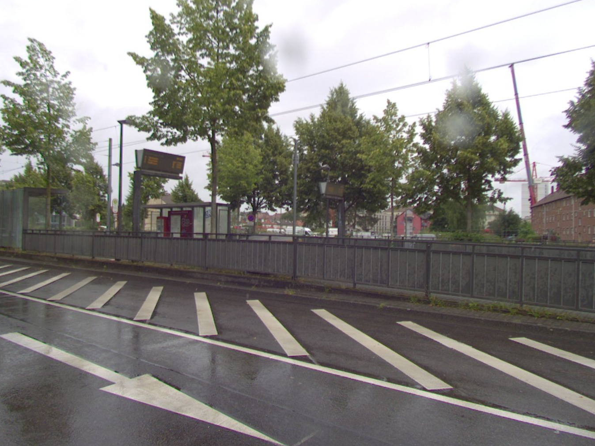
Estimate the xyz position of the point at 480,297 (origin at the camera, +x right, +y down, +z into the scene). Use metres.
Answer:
(2.90, 1.16, 7.28)

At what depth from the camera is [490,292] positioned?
7.19 meters

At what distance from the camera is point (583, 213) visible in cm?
8092

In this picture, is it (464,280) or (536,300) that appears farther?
(464,280)

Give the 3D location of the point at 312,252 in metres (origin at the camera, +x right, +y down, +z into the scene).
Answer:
(0.31, 0.60, 9.13)

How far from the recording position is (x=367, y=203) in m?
35.3

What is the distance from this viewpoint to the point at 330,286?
8.79 m

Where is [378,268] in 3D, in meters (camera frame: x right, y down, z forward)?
(1.49, 0.82, 8.30)

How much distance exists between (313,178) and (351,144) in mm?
5080

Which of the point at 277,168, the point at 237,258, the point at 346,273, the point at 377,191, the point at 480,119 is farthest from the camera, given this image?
the point at 277,168

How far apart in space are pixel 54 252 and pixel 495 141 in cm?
2806

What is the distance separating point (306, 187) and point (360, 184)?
442 centimetres

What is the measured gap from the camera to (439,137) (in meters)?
29.2

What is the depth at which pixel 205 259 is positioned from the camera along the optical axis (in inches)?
436

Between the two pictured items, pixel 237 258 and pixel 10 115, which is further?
pixel 10 115

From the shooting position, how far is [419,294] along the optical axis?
8.05m

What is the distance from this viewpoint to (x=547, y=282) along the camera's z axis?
22.1 ft

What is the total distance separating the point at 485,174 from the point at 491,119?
3980 millimetres

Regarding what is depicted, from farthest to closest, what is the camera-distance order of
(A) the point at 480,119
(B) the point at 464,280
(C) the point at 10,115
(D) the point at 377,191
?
(D) the point at 377,191 > (A) the point at 480,119 > (C) the point at 10,115 > (B) the point at 464,280

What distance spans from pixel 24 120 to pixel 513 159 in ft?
92.0

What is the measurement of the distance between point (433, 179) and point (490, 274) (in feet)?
79.0

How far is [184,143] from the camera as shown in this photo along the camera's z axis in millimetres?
12760

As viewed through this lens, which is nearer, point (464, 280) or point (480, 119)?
point (464, 280)
